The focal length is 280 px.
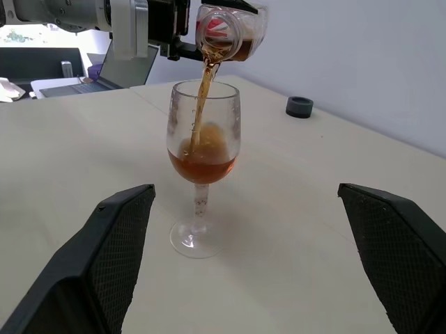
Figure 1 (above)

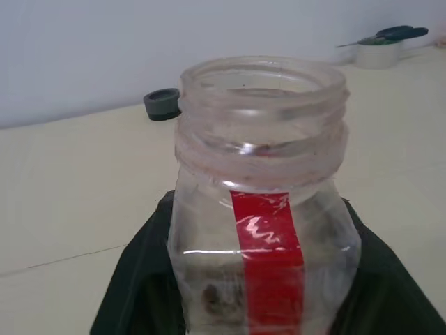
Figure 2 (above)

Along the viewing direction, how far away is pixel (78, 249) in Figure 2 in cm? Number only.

24.2

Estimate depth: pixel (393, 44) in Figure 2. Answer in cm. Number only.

51.7

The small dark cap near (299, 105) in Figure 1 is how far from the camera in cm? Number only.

65.8

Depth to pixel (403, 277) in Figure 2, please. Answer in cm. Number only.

6.3

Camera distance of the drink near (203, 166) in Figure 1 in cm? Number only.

23.9

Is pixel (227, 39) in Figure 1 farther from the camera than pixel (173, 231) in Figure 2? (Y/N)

Y

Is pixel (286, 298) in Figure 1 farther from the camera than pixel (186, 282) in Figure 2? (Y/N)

Y

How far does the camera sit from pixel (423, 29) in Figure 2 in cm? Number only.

51.9

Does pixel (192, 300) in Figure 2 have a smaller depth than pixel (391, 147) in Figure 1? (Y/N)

Y

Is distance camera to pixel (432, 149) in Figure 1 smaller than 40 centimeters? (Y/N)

N

